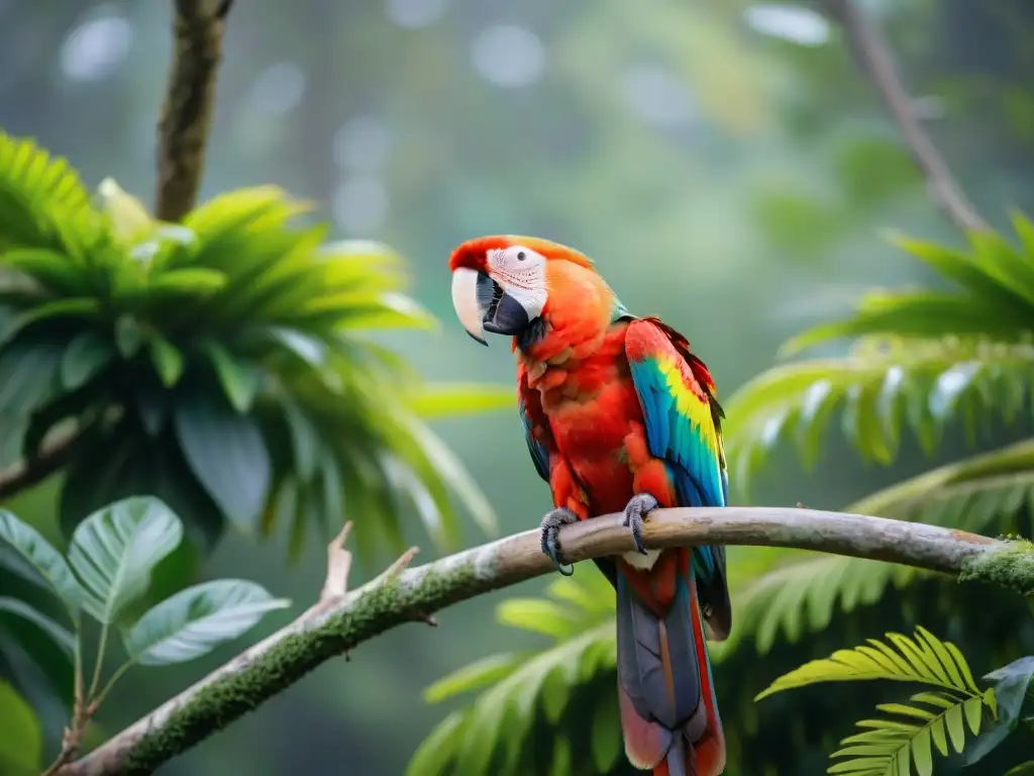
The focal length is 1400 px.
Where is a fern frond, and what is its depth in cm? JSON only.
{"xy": [888, 666], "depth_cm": 132.6}
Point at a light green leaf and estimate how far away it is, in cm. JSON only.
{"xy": [199, 620], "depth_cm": 160.8}
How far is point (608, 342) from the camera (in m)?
1.510
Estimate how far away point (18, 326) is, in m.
1.882
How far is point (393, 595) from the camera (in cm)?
152.2
